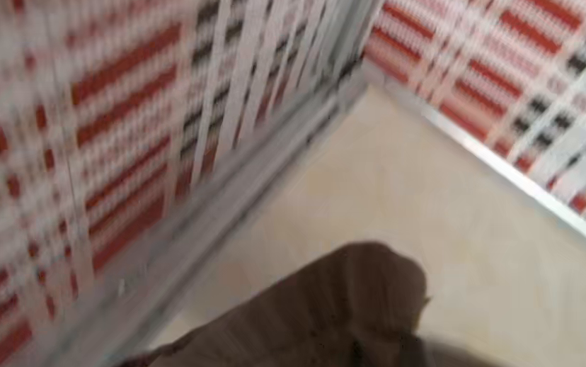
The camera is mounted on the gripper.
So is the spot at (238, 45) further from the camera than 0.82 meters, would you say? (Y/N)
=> N
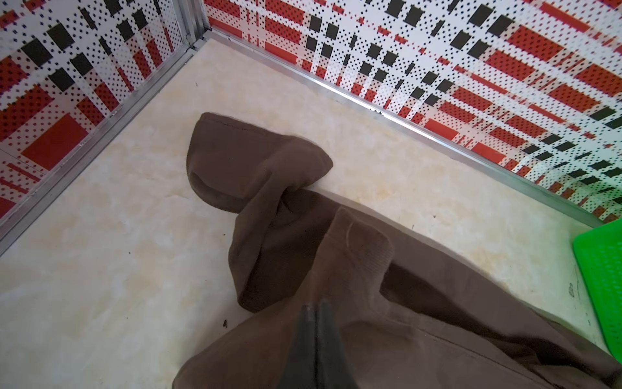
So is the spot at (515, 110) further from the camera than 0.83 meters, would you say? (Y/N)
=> N
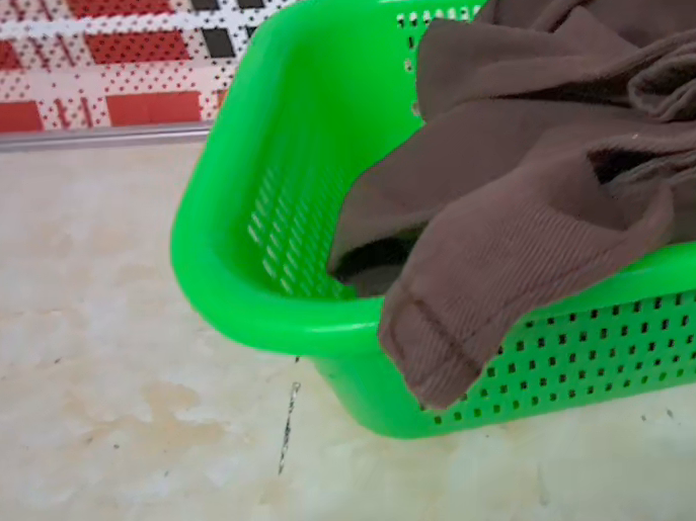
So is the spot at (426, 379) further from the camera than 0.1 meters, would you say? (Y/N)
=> Y
